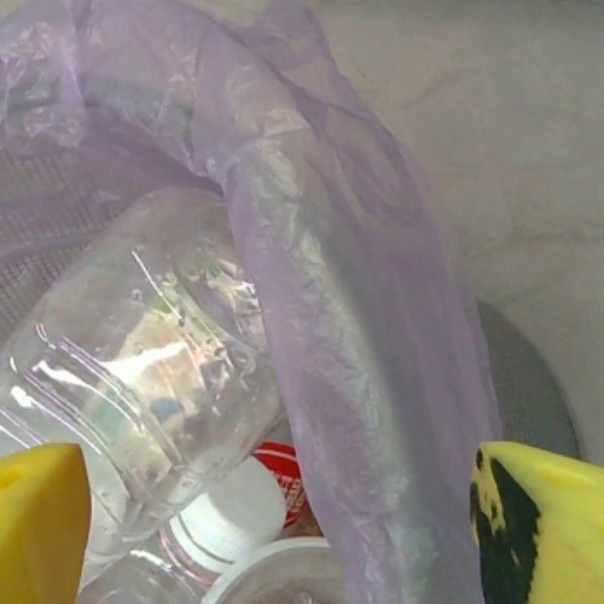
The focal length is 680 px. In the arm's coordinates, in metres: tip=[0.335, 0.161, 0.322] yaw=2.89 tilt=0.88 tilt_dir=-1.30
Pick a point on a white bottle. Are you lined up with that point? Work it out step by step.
White bottle: pixel (224, 521)
Spot straight below the gripper: (588, 430)
Offset right in the image: about -0.067 m
Offset up in the image: about -0.020 m
Image right, in the arm's axes = (cos(yaw), sin(yaw)) = (cos(2.89), sin(2.89)) = (-0.969, 0.249)
Image up, in the arm's axes = (-sin(yaw), cos(yaw)) = (-0.249, -0.969)
Move = offset right * image right + offset up * image up = -0.067 * (-0.969, 0.249) + (-0.020) * (-0.249, -0.969) = (0.070, 0.003) m
Target = tip + move = (0.335, 0.161) + (0.070, 0.003) = (0.405, 0.164) m
Distance to move = sqrt(0.070^2 + 0.003^2) = 0.070 m
Lined up (within 0.02 m)? 0.070 >= 0.02, so no
